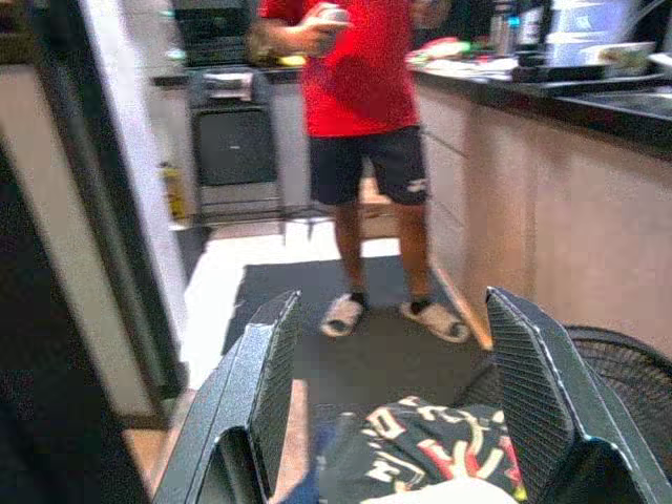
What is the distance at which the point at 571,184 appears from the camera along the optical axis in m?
0.873

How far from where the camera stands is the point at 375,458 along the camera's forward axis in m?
0.449

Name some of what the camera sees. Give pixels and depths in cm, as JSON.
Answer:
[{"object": "patterned garment", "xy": [432, 446], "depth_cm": 45.1}]

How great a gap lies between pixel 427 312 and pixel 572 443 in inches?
54.81

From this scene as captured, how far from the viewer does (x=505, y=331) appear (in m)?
0.098

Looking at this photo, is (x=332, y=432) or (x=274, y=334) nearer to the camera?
(x=274, y=334)

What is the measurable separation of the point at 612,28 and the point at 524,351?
1475mm

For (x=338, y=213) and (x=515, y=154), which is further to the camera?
(x=338, y=213)

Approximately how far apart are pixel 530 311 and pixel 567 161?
91.7cm

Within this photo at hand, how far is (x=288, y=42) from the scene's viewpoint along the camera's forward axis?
42.64 inches

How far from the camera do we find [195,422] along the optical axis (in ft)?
0.236

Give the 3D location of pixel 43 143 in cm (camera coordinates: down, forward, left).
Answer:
(-21.0, 83.9, 58.0)

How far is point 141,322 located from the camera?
1.069 m

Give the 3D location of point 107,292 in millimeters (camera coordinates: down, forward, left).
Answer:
(95, 971, 527)

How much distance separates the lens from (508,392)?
9.4 cm

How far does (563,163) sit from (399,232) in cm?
55.2

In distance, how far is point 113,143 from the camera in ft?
3.046

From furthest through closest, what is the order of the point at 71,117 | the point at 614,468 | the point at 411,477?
the point at 71,117
the point at 411,477
the point at 614,468
